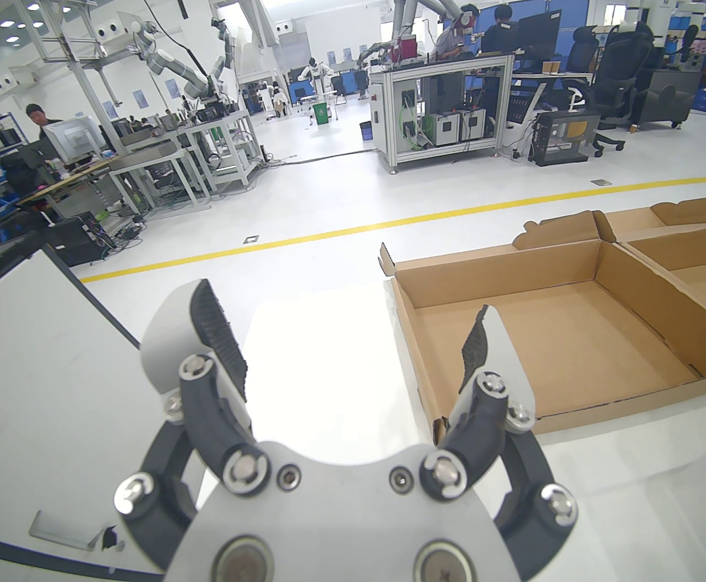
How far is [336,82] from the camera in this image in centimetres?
578.4

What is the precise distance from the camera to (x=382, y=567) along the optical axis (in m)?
0.05

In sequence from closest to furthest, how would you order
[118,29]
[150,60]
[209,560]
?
[209,560] < [150,60] < [118,29]

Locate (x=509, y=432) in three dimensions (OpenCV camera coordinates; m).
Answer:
(0.047, 0.043, 0.078)

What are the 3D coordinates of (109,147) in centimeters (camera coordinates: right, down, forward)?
(-315.2, -185.6, 311.6)

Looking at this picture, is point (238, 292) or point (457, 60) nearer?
point (238, 292)

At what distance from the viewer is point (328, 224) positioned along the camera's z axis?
2249 mm

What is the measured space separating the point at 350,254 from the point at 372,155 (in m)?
2.27

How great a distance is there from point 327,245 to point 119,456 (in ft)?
5.68

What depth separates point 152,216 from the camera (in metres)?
3.19

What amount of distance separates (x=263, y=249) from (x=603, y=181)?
2876 mm

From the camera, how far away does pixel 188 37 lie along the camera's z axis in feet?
11.70

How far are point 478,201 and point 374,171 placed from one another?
4.378ft

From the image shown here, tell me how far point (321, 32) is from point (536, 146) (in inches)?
196.74

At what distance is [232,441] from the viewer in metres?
0.07

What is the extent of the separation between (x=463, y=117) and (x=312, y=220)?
1.89 metres

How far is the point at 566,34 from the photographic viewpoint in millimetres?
3104

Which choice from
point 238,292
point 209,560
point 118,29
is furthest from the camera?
point 118,29

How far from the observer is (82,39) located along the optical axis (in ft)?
8.54

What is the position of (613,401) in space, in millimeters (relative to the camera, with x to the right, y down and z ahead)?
(238, 101, 229)

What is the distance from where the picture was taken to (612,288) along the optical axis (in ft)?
1.22

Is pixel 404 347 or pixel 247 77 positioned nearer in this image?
pixel 404 347

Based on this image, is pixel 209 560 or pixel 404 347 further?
pixel 404 347
